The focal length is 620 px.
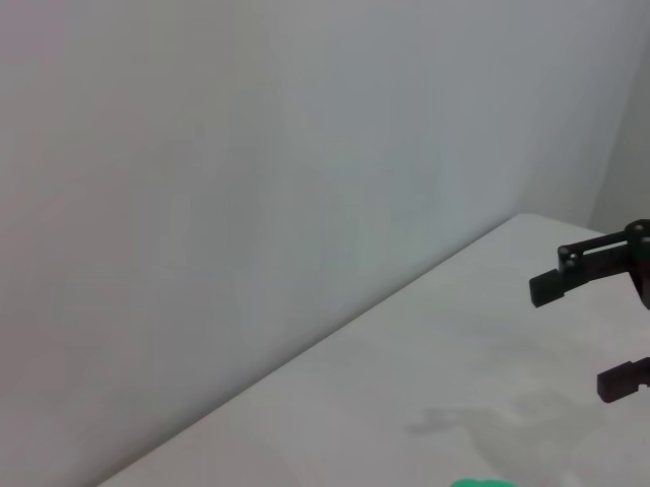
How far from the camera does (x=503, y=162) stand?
728 mm

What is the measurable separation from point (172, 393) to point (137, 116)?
0.20 metres

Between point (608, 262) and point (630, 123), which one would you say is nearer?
point (608, 262)

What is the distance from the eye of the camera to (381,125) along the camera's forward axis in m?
0.51

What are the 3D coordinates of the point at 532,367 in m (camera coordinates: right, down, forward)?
(0.182, 0.104, 0.531)

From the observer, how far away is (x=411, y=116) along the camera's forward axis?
54.0 centimetres

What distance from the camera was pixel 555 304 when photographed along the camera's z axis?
2.076ft

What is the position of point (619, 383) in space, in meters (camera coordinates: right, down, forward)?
(0.151, 0.069, 0.314)

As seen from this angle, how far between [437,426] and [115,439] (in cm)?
22.6

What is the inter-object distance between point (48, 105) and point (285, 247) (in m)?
0.22

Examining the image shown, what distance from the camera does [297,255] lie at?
49.4 cm

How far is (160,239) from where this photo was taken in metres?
0.39

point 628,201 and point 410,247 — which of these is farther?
point 628,201

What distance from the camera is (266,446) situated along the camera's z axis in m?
0.42

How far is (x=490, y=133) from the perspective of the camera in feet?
2.19

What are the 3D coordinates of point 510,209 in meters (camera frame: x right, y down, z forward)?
(0.249, -0.048, 0.806)

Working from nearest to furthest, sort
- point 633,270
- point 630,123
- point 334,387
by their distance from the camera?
1. point 633,270
2. point 334,387
3. point 630,123

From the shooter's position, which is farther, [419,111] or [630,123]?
[630,123]

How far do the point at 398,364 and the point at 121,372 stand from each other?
0.23m

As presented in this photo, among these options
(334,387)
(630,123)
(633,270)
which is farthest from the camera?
(630,123)

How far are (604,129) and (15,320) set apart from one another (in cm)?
88.8

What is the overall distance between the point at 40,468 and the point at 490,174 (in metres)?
0.54

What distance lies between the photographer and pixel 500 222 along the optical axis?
2.621 feet
